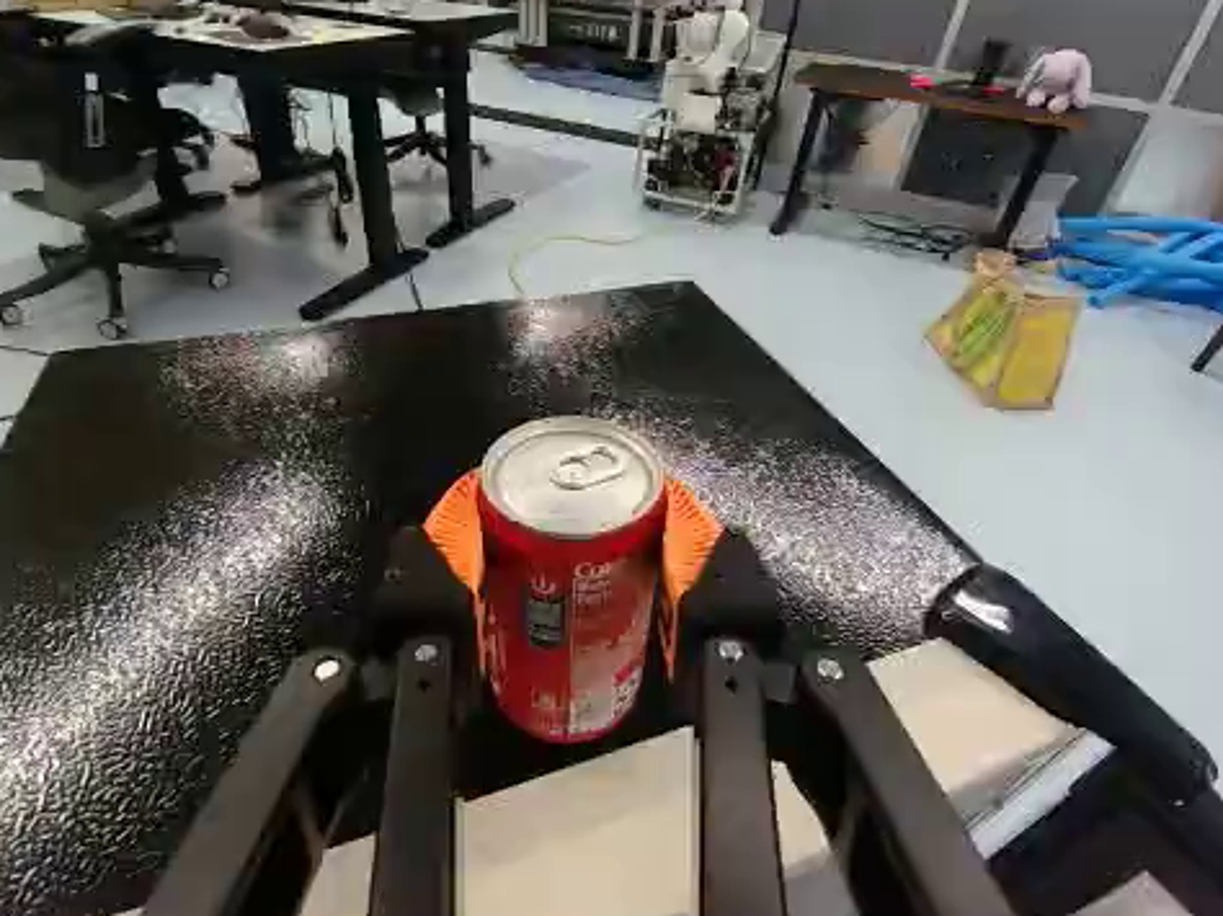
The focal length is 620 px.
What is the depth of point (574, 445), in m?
0.192
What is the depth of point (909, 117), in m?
2.808
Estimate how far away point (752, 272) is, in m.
2.480
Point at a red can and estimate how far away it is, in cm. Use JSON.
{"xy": [568, 486], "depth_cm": 17.7}
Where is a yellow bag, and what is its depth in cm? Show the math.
Location: (1004, 336)
Edge pixels: (953, 306), (1061, 367)
Size in the image = sqrt((1061 - 953)^2 + (367 - 306)^2) = 124 px
Actual size: about 37.2 cm
Distance from the camera = focal length * actual size / size in the image = 620 * 37.2 / 124 = 186.0 cm
